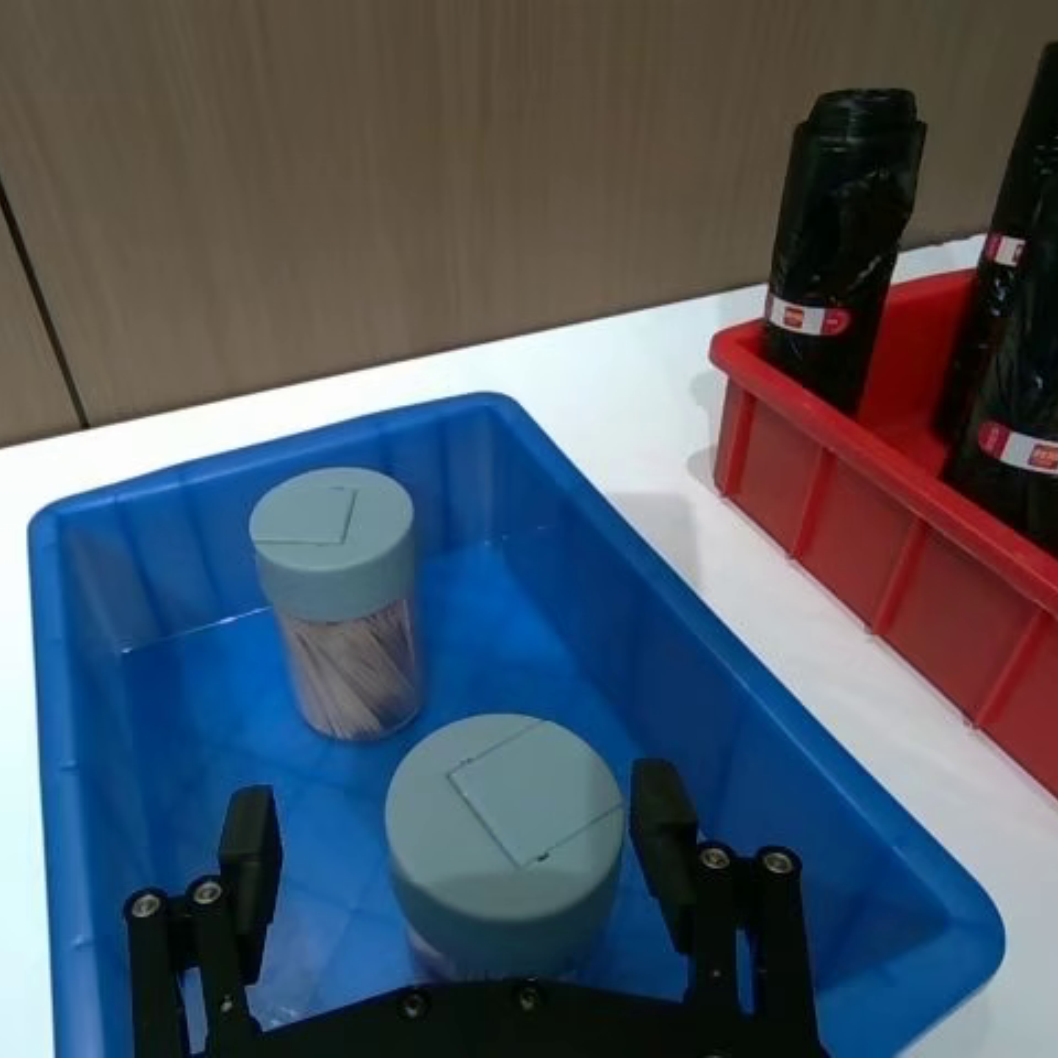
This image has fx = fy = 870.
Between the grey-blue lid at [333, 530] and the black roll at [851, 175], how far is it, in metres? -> 0.206
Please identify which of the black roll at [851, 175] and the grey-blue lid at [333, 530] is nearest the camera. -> grey-blue lid
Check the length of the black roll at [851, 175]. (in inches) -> 4.0
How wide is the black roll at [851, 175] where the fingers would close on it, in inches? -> 1.6
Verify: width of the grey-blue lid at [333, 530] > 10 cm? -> No.
